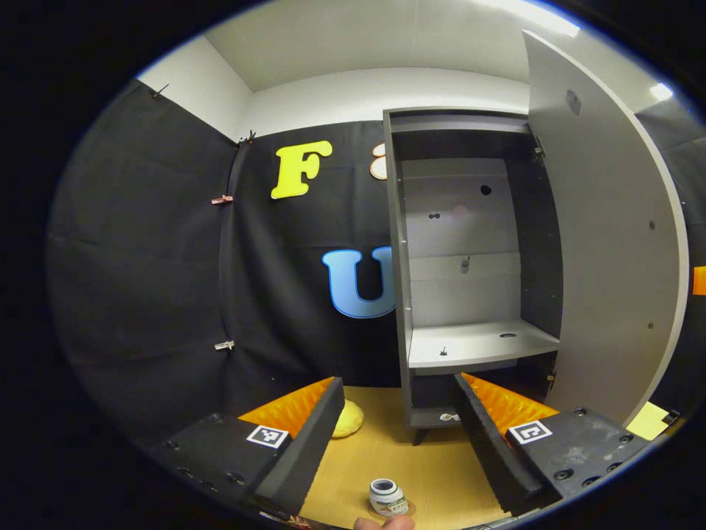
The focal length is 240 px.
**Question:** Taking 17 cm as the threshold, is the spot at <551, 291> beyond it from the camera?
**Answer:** yes

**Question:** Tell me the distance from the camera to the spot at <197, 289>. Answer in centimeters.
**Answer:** 81.9

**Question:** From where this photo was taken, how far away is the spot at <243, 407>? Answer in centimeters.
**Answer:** 84.2

